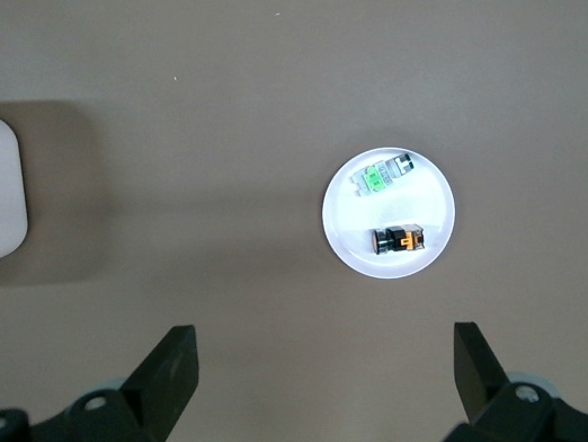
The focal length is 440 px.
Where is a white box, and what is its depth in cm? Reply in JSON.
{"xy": [3, 187], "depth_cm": 55.2}
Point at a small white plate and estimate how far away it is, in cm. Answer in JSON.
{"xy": [427, 197], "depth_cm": 62.0}
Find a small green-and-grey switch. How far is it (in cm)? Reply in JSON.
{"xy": [382, 176], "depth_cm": 58.9}
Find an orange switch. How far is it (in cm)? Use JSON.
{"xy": [399, 238], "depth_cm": 59.1}
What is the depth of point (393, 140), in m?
0.615
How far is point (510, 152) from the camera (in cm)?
62.0
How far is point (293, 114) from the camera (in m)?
0.608
